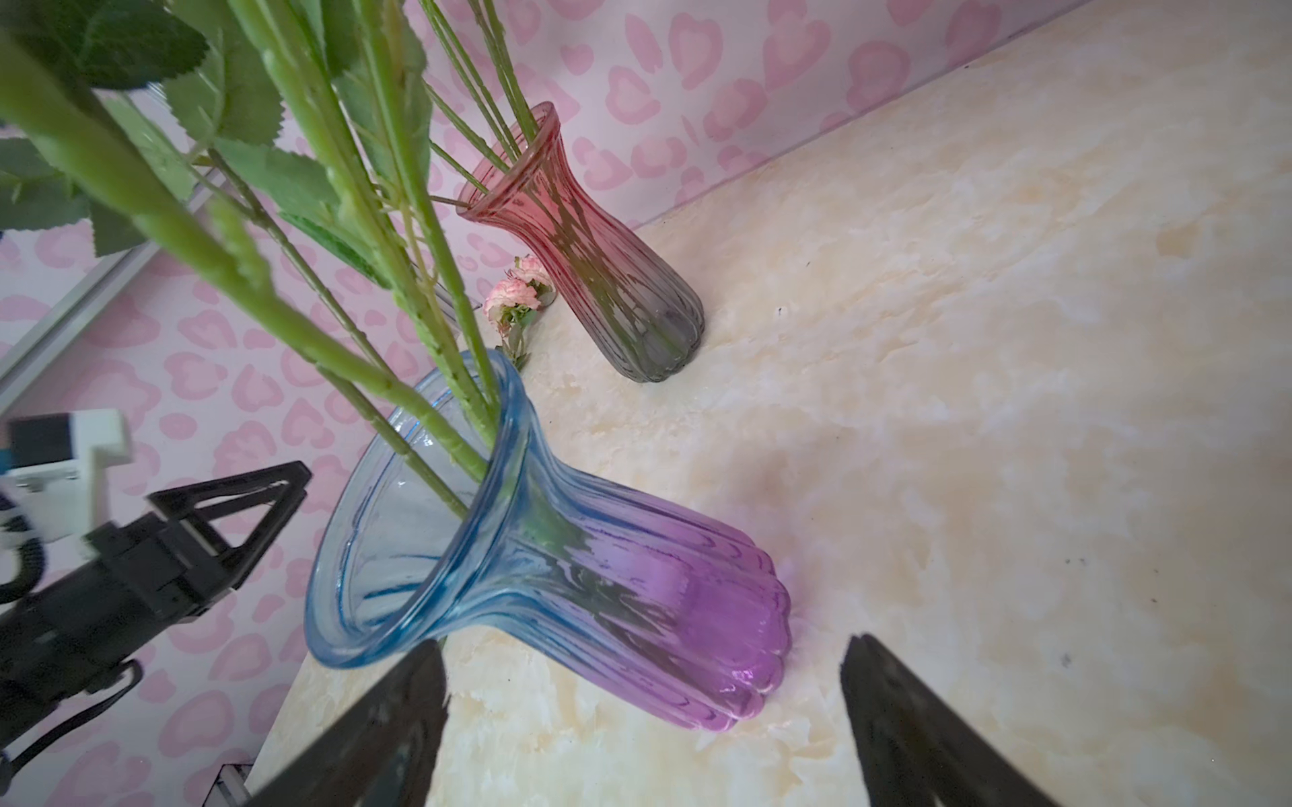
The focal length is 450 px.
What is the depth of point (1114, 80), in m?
0.30
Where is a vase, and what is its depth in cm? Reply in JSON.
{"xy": [626, 584], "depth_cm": 17.7}
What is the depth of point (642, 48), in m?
0.48
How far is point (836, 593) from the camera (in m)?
0.26
